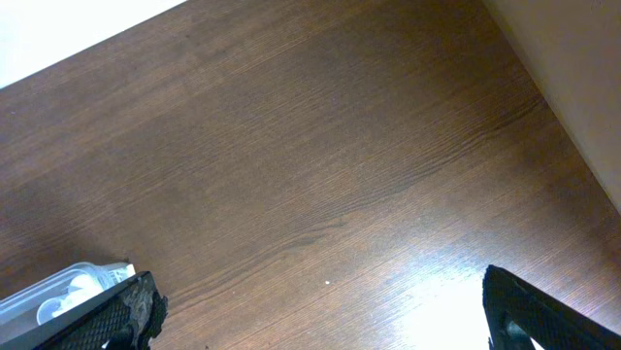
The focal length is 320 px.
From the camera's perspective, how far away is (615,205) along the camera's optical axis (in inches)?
18.63

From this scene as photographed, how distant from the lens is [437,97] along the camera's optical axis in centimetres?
48.6

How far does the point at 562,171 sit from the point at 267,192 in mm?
450

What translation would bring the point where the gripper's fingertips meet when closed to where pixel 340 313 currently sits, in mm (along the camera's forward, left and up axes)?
(346, -46, -161)

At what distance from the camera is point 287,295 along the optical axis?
0.442 meters

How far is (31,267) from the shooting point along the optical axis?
435mm

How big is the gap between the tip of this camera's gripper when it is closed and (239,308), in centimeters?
38.7

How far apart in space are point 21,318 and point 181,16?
1.601 ft

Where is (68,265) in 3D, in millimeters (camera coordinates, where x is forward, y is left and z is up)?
(437, 336, -129)

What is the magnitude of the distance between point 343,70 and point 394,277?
0.318 meters

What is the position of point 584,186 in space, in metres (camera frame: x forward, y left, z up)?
(0.475, -0.422, -0.019)

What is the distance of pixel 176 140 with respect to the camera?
46.5cm

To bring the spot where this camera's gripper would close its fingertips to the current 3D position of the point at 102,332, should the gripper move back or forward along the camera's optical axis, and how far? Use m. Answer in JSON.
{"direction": "back", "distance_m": 0.024}

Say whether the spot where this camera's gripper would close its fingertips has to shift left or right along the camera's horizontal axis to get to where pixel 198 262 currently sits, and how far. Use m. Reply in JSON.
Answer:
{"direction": "left", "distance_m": 0.154}

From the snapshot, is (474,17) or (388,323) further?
(474,17)

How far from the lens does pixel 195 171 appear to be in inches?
18.09

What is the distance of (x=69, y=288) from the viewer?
33.8 cm

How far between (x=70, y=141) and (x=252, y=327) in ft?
1.243

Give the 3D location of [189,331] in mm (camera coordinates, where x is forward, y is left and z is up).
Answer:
(432, 163, -217)

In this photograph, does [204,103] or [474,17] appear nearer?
[204,103]

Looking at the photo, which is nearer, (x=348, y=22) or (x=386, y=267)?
(x=386, y=267)

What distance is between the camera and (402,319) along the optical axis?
44.3cm

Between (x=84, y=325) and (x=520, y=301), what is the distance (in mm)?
95

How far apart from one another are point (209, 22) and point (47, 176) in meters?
0.331

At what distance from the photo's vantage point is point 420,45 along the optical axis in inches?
19.55
